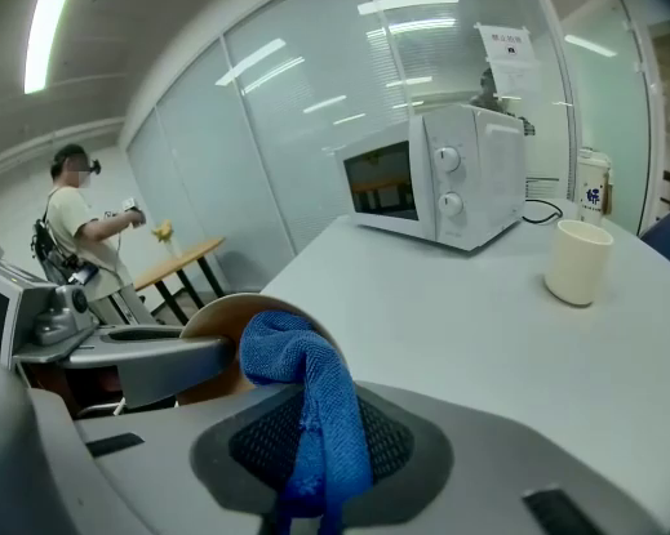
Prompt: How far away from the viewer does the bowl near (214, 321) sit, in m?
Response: 0.12 m

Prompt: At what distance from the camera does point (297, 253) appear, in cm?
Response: 166 cm

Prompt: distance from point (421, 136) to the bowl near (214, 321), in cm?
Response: 39 cm

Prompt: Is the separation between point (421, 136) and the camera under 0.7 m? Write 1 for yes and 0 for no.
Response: 1

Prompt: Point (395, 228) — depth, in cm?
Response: 47 cm

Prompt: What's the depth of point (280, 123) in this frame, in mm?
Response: 1171 mm

